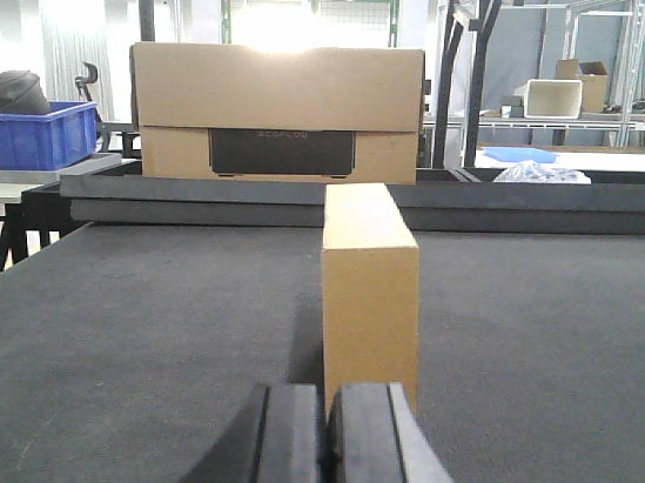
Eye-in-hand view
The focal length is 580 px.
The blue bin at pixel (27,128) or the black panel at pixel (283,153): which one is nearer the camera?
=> black panel
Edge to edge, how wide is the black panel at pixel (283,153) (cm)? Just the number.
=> 7.2
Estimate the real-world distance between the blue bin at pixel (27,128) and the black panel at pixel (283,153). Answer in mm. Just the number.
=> 947
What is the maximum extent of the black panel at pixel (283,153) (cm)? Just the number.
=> 24.7
